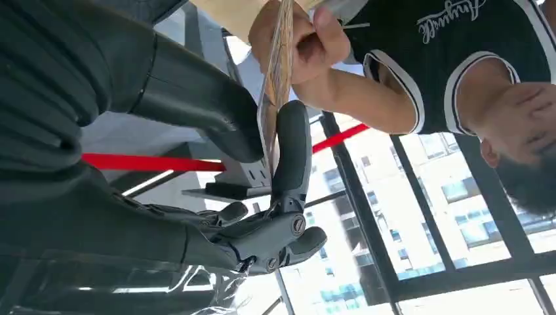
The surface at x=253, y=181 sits 47 in from the camera.
